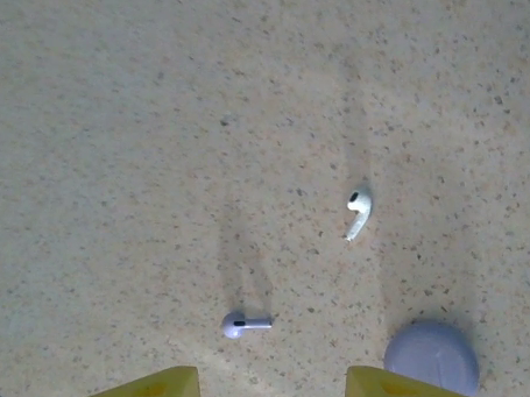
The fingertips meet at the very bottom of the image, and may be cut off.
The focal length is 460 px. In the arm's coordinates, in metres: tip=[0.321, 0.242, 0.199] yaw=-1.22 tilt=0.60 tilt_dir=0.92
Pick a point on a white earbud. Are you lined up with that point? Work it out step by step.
White earbud: pixel (361, 207)
Where the gripper would land if lowered vertically: (382, 287)
Error right in the picture ≈ -0.010 m
Error up in the picture ≈ 0.047 m
Picture right, in the arm's axes = (cos(yaw), sin(yaw)) = (cos(-1.22), sin(-1.22)) = (0.344, -0.939)
Picture up, in the arm's axes = (-sin(yaw), cos(yaw)) = (0.939, 0.344)
Move = error right × picture right + error up × picture up = -0.010 × (0.344, -0.939) + 0.047 × (0.939, 0.344) = (0.041, 0.026) m
New position = tip + move = (0.321, 0.242) + (0.041, 0.026) = (0.362, 0.268) m
Length of the move = √(0.041² + 0.026²) = 0.049 m
Lined up (within 0.02 m)? 0.049 ≥ 0.02, so no
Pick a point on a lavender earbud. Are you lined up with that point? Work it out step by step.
Lavender earbud: pixel (244, 324)
Where the gripper would land if lowered vertically: (382, 287)
Error right in the picture ≈ -0.086 m
Error up in the picture ≈ -0.025 m
Picture right, in the arm's axes = (cos(yaw), sin(yaw)) = (cos(-1.22), sin(-1.22)) = (0.344, -0.939)
Picture up, in the arm's axes = (-sin(yaw), cos(yaw)) = (0.939, 0.344)
Move = error right × picture right + error up × picture up = -0.086 × (0.344, -0.939) + (-0.025) × (0.939, 0.344) = (-0.053, 0.072) m
New position = tip + move = (0.321, 0.242) + (-0.053, 0.072) = (0.268, 0.314) m
Length of the move = √((-0.053)² + 0.072²) = 0.089 m
Lined up (within 0.02 m)? 0.089 ≥ 0.02, so no
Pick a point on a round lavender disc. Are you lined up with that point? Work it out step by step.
Round lavender disc: pixel (431, 356)
Where the gripper would land if lowered vertically: (382, 287)
Error right in the picture ≈ 0.027 m
Error up in the picture ≈ -0.034 m
Picture right, in the arm's axes = (cos(yaw), sin(yaw)) = (cos(-1.22), sin(-1.22)) = (0.344, -0.939)
Picture up, in the arm's axes = (-sin(yaw), cos(yaw)) = (0.939, 0.344)
Move = error right × picture right + error up × picture up = 0.027 × (0.344, -0.939) + (-0.034) × (0.939, 0.344) = (-0.023, -0.037) m
New position = tip + move = (0.321, 0.242) + (-0.023, -0.037) = (0.298, 0.205) m
Length of the move = √((-0.023)² + (-0.037)²) = 0.044 m
Lined up (within 0.02 m)? 0.044 ≥ 0.02, so no
